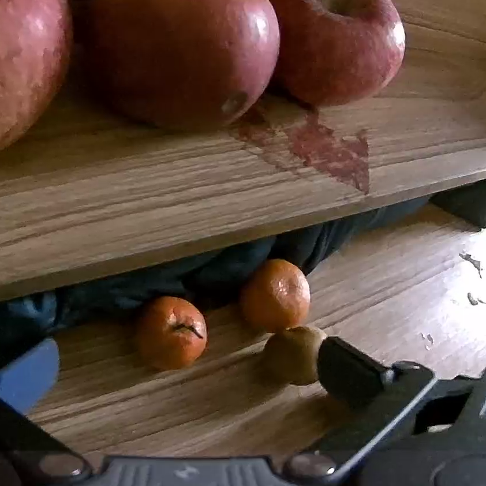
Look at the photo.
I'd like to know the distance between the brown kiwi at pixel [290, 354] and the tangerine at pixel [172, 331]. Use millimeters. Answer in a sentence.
A straight line from the brown kiwi at pixel [290, 354] to the tangerine at pixel [172, 331] would be 49 mm long.
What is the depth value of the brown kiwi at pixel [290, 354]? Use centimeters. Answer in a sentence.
The brown kiwi at pixel [290, 354] lies at roughly 16.5 cm from the camera.
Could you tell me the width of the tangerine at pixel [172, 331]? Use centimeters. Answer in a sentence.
The real-world width of the tangerine at pixel [172, 331] is close to 2.8 cm.
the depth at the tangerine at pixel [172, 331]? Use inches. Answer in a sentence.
Along the camera's viewing axis, the tangerine at pixel [172, 331] is 6.1 in out.
